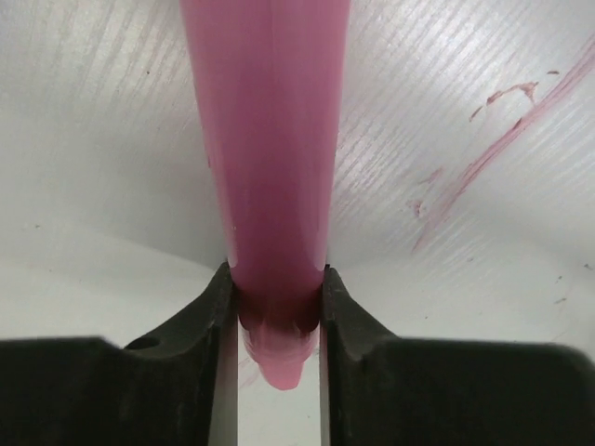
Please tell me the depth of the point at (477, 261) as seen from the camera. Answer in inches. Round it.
6
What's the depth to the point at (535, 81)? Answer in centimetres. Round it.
11
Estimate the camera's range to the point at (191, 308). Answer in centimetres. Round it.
10
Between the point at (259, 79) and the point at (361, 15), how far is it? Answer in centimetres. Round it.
4
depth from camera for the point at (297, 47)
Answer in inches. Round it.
3
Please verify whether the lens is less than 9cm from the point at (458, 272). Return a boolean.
false
